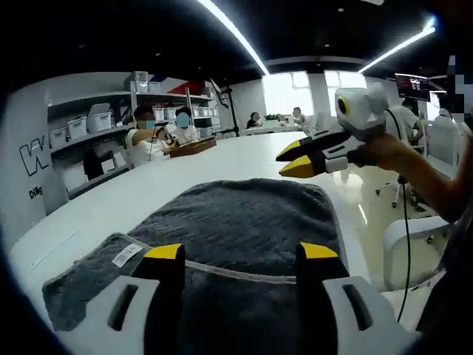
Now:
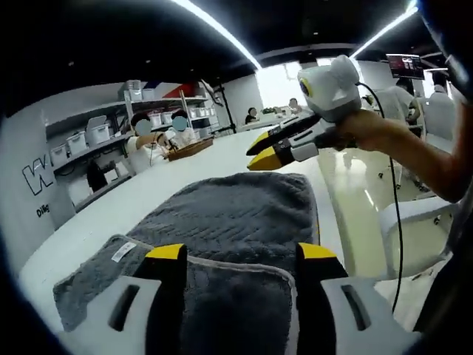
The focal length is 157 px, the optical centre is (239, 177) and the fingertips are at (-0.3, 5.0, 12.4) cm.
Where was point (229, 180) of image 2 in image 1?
[244, 184]
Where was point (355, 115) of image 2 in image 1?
[381, 136]
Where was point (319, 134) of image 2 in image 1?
[351, 150]
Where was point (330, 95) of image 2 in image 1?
[364, 117]
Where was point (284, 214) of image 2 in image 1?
[310, 225]
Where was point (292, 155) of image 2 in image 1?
[325, 166]
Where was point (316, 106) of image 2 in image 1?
[350, 124]
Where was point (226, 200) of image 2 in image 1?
[244, 206]
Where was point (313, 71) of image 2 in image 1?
[352, 92]
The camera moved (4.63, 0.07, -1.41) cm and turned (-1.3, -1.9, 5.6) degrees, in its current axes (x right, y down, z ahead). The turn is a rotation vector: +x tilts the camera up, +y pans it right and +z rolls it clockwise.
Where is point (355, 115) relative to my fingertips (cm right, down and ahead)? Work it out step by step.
Same point in image 1: (381, 136)
Lens distortion: too large to triangulate
Depth by eye ≈ 14.5 cm
Right of the camera ≈ 14.6 cm
Down from the camera ≈ -7.8 cm
Offset = (right, down, depth) - fingertips = (14.6, -7.8, 14.5) - (-0.3, 5.0, 12.4) = (14.9, -12.8, 2.1) cm
If I closed now, would that point be between the fingertips? no
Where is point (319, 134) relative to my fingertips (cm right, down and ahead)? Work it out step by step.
Same point in image 1: (351, 150)
Lens distortion: too large to triangulate
Depth by eye ≈ 16.9 cm
Right of the camera ≈ 9.9 cm
Down from the camera ≈ -5.2 cm
Offset = (right, down, depth) - fingertips = (9.9, -5.2, 16.9) - (-0.3, 5.0, 12.4) = (10.2, -10.2, 4.5) cm
If I closed now, would that point be between the fingertips? no
